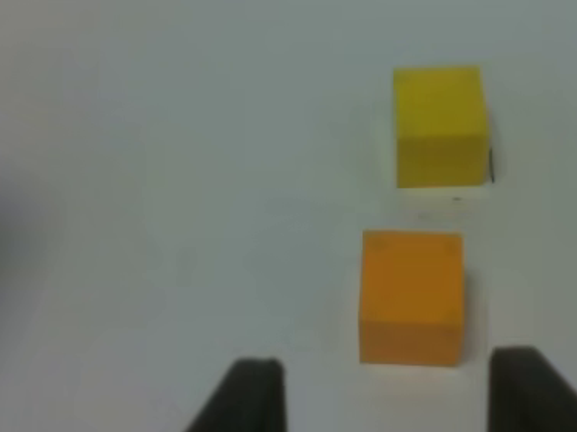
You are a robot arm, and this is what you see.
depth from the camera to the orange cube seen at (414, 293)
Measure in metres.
0.360
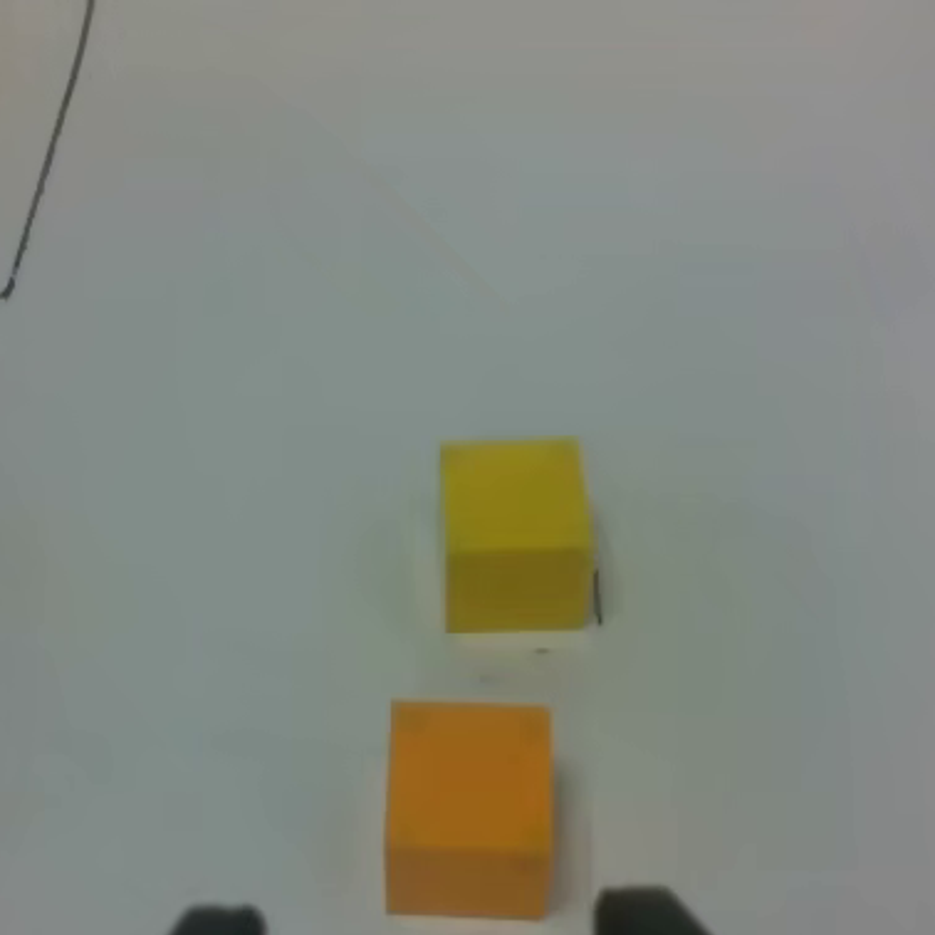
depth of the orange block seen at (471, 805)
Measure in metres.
0.360
